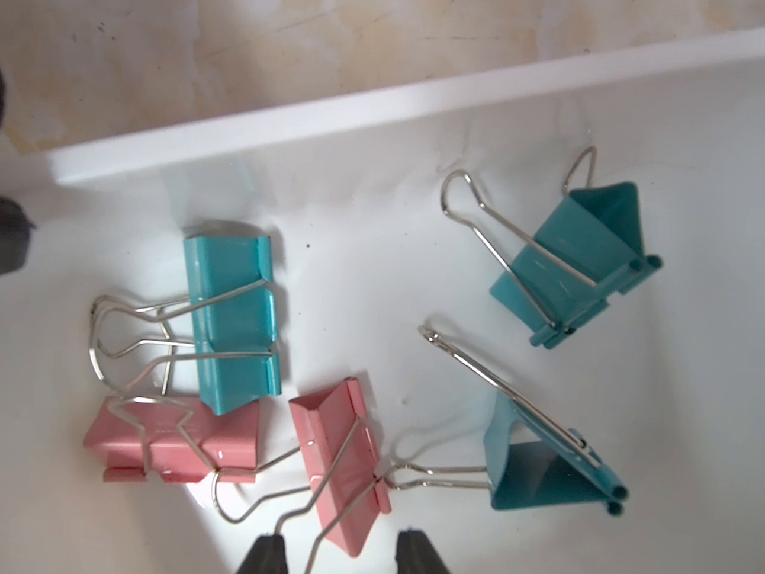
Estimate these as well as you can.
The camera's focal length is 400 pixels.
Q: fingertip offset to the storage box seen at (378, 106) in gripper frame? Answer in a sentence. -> 1 centimeter right, 9 centimeters up and 3 centimeters forward to get there.
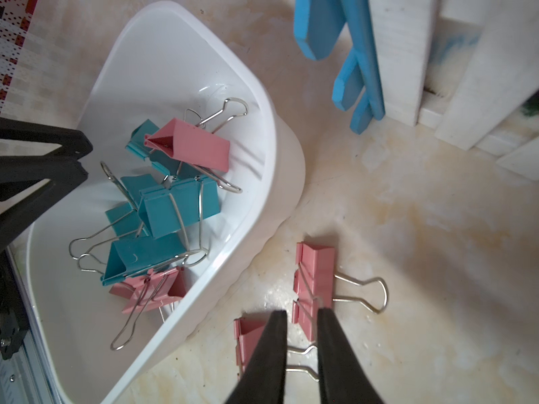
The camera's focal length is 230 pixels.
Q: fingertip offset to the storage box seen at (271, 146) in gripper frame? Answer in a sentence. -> 1 centimeter left, 6 centimeters up and 4 centimeters forward to get there.
